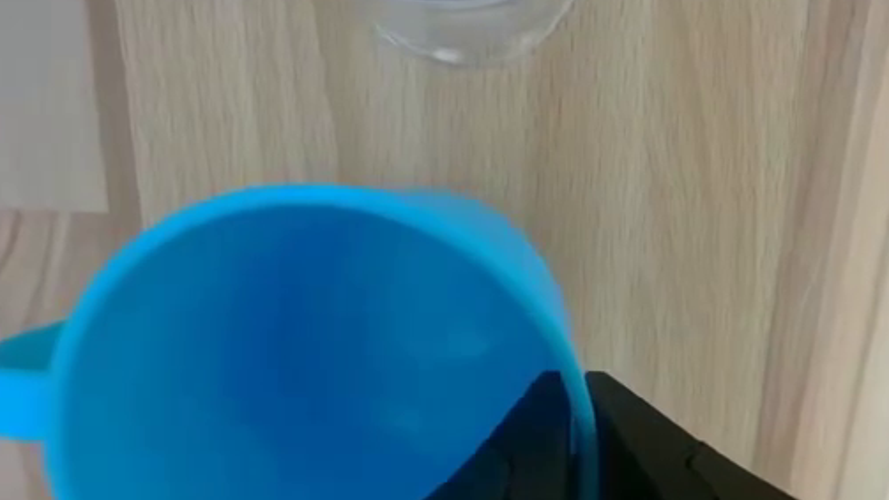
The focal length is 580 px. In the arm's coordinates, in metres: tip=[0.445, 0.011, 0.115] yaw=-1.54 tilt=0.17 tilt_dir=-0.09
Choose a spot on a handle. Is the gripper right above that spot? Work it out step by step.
Handle: pixel (7, 371)
Where the gripper would land: (549, 283)
Gap right in the image: about -0.100 m
Gap up in the image: about 0.007 m, ignoring height (the point only appears below the landing spot because of the viewpoint)
Image right, in the arm's axes = (cos(yaw), sin(yaw)) = (cos(-1.54), sin(-1.54)) = (0.031, -1.000)
Image up, in the arm's axes = (-sin(yaw), cos(yaw)) = (1.000, 0.031)
Move = gap right * image right + gap up * image up = -0.100 * (0.031, -1.000) + 0.007 * (1.000, 0.031) = (0.004, 0.100) m
New position = tip + move = (0.445, 0.011) + (0.004, 0.100) = (0.449, 0.111) m
Distance to move = sqrt(0.004^2 + 0.100^2) = 0.100 m
Lined up (within 0.02 m)? 0.100 >= 0.02, so no
